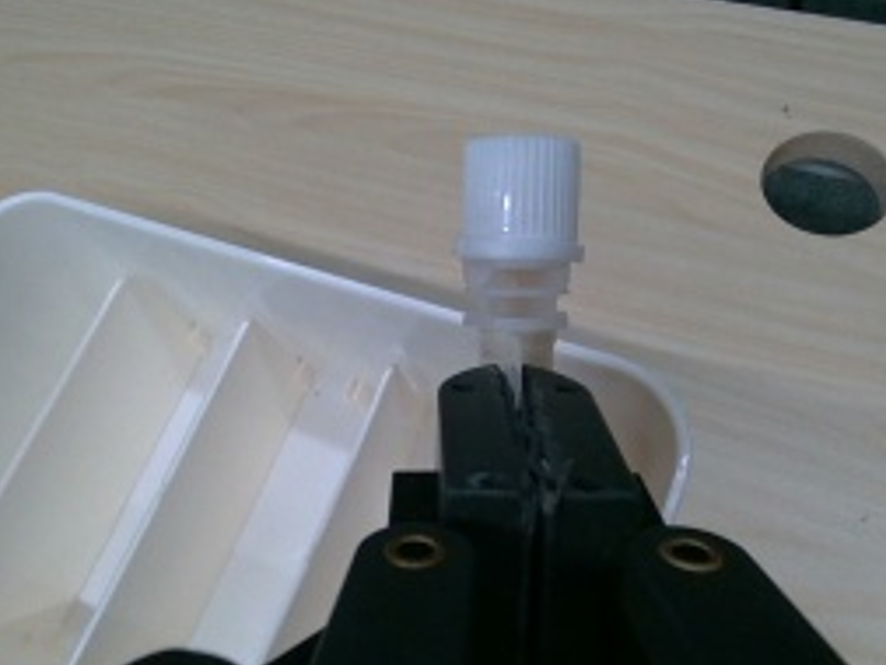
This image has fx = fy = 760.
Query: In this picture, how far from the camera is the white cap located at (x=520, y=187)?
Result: 10.9 cm.
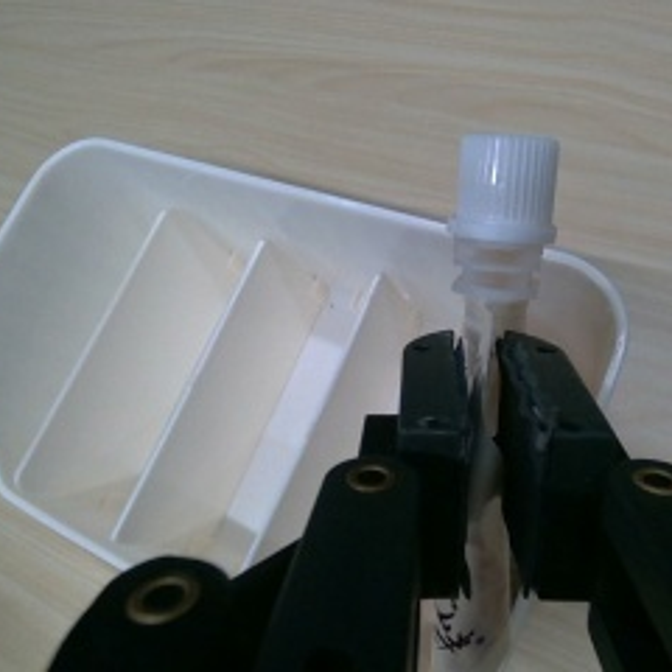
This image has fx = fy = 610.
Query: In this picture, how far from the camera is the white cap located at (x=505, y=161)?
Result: 9.0 cm.
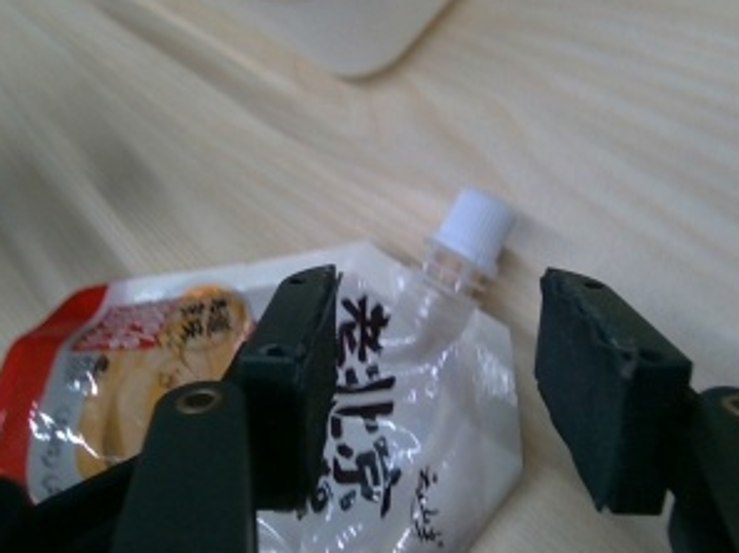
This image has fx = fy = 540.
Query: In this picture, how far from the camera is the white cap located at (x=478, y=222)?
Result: 14.1 cm.
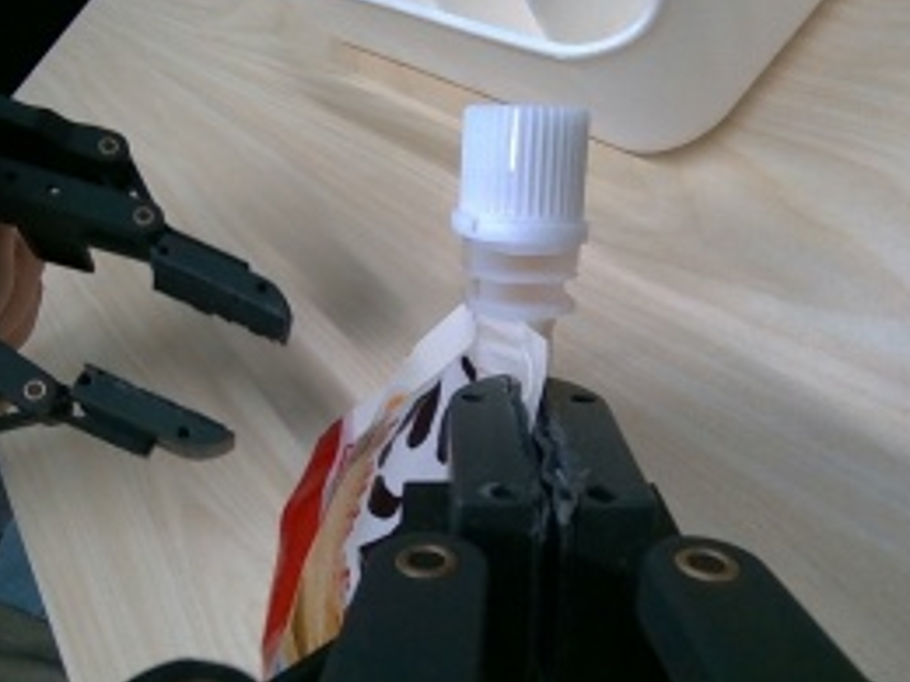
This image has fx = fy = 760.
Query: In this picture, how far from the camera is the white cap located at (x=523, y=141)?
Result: 10.2 cm.
